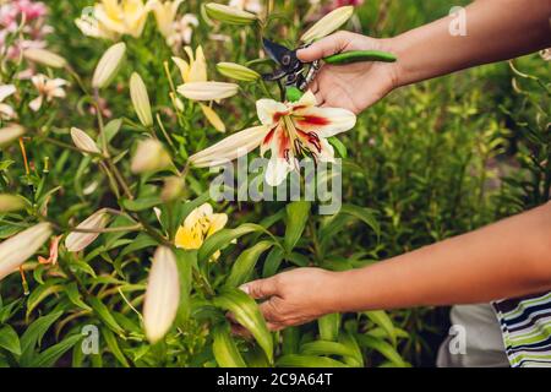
Q1. I need to know which is nearer the camera, the pruning shears at (x=309, y=70) or the yellow lily bud at (x=161, y=294). Reply in plain English.
A1. I'd say the yellow lily bud.

Q2. Given pixel (x=448, y=47) and the green leaf at (x=247, y=316), return the one closer to the camera. Reply in plain English.
A2. Should be the green leaf at (x=247, y=316).

Q3. If you measured straight from the pruning shears at (x=309, y=70) to the yellow lily bud at (x=161, y=294) with a ruler, what would you get? I need it in cm. Reply in plain English.
A3. I get 51 centimetres.

Q4. Tell me the distance from the viewpoint to pixel (x=473, y=260). I need it in cm. Reply in plain English.
A4. I'd say 113 centimetres.

Q5. Need depth of pixel (x=331, y=327) from the camera. I need it in cm. Reply in plain English.
A5. Looks like 147 centimetres.

Q6. Is distance camera to pixel (x=456, y=36) smaller than 110 centimetres? Write 1 for yes and 0 for no.
A6. 0

